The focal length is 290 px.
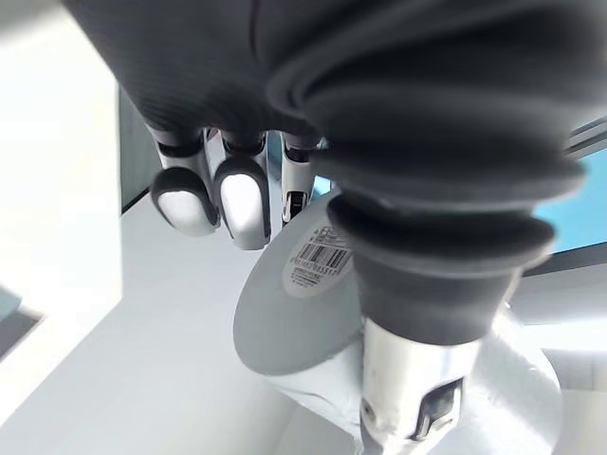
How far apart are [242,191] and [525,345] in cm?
11.3

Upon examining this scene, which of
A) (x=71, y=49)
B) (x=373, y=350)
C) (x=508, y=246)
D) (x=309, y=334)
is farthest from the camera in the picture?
(x=71, y=49)

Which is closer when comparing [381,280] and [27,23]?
[381,280]

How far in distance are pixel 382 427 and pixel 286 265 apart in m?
0.069

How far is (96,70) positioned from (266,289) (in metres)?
0.200

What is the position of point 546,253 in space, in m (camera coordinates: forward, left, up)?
(0.063, -0.051, -0.004)

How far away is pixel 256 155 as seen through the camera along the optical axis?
10.3 centimetres

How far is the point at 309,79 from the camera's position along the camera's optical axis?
0.060m

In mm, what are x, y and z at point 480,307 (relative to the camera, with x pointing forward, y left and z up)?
(60, -35, -15)

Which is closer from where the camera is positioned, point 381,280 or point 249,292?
point 381,280

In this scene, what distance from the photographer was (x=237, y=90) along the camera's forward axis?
7.2cm

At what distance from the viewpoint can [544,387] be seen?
10.2cm

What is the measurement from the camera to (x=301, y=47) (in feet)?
0.182

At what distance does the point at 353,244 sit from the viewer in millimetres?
64

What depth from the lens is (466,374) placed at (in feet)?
0.245

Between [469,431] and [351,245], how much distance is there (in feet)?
0.227

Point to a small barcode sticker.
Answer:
(319, 261)

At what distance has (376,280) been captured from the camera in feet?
0.210
